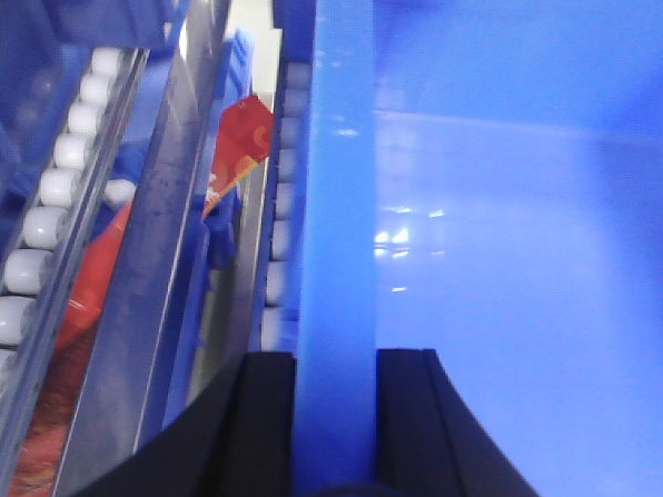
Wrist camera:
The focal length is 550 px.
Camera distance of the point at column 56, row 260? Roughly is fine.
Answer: roughly 40 centimetres
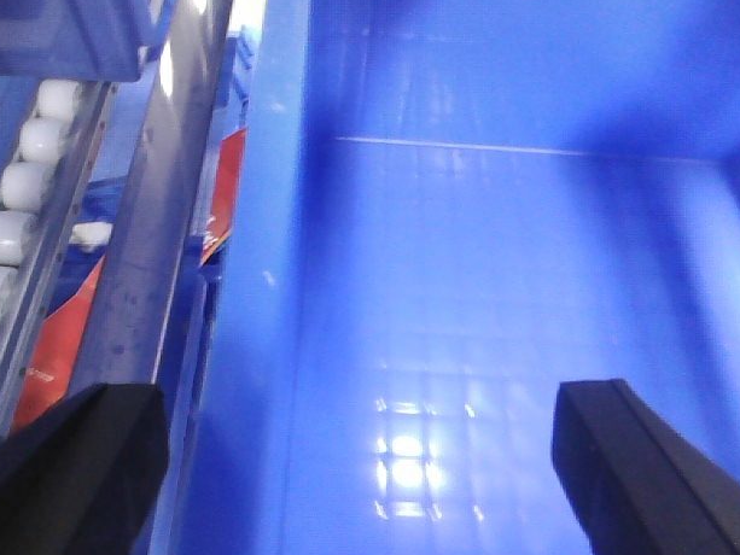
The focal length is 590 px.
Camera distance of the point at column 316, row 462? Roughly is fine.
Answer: roughly 28 centimetres
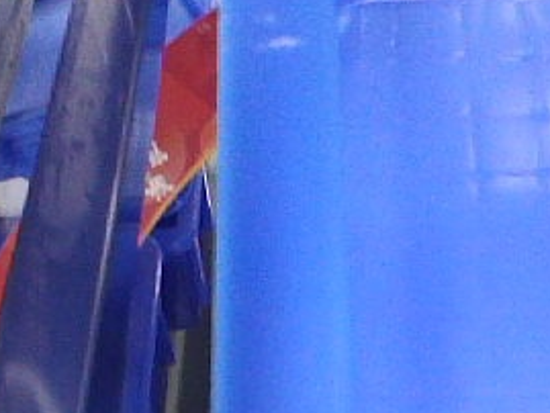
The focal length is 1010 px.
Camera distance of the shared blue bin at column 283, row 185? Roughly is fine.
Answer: roughly 14 centimetres
